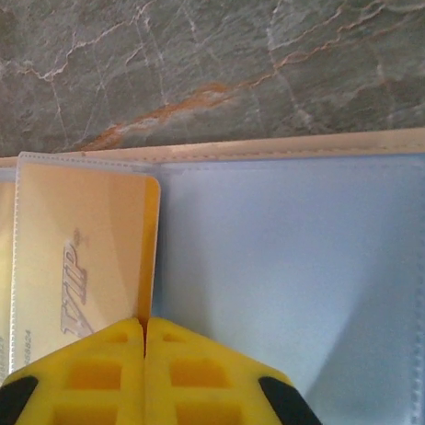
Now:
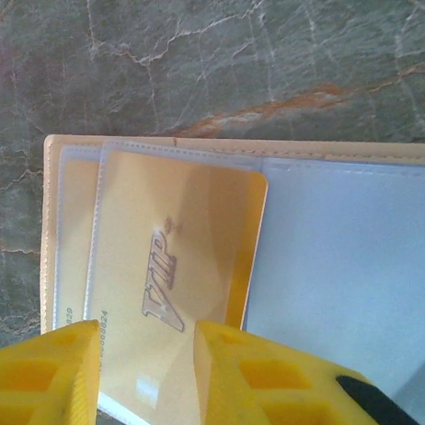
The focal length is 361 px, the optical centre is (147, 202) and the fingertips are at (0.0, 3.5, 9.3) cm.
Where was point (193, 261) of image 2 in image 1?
[101, 273]
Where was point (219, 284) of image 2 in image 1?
[125, 295]
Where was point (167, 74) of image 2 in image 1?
[70, 88]
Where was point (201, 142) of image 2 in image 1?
[106, 153]
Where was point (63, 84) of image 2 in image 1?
out of view
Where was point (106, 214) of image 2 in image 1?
[23, 233]
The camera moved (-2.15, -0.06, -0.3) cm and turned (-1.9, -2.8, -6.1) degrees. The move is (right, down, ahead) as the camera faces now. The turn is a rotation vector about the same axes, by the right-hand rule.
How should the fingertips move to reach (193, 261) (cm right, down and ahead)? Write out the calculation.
Match in image 1: (101, 273)
Lens distortion: small
With the camera's turn undone = (101, 273) rotated by (1.9, 2.8, 6.1) degrees = (112, 256)
Shift in x = 112 - 193 = -81 px
Pixels from centre = 112 - 147 = -35 px
Depth = (focal length * move right - pixels from centre * move ahead) / shift = (361 * (-2.15) - (-35) * (-0.3)) / (-81) = (-776.15 - 10.5) / (-81) = -786.65 / (-81) = 9.7 cm
Right of the camera = (x - centre x) * depth / focal length = (193 - 147) * 9.7 / 361 = 1.2 cm
Down from the camera = (y - centre y) * depth / focal length = (261 - 202) * 9.7 / 361 = 1.6 cm
Offset = (right, down, depth) - fingertips = (1.2, 1.6, 9.7) - (0.0, 3.5, 9.3) = (1.2, -1.9, 0.4) cm
Between the fingers? maybe
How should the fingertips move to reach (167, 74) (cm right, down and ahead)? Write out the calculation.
Match in image 1: (70, 88)
Lens distortion: small
With the camera's turn undone = (70, 88) rotated by (1.9, 2.8, 6.1) degrees = (101, 69)
Shift in x = 101 - 167 = -66 px
Pixels from centre = 101 - 147 = -46 px
Depth = (focal length * move right - pixels from centre * move ahead) / shift = (361 * (-2.15) - (-46) * (-0.3)) / (-66) = (-776.15 - 13.8) / (-66) = -789.95 / (-66) = 12.0 cm
Right of the camera = (x - centre x) * depth / focal length = (167 - 147) * 12.0 / 361 = 0.7 cm
Down from the camera = (y - centre y) * depth / focal length = (74 - 202) * 12.0 / 361 = -4.3 cm
Offset = (right, down, depth) - fingertips = (0.7, -4.3, 12.0) - (0.0, 3.5, 9.3) = (0.7, -7.8, 2.7) cm
Between the fingers? no
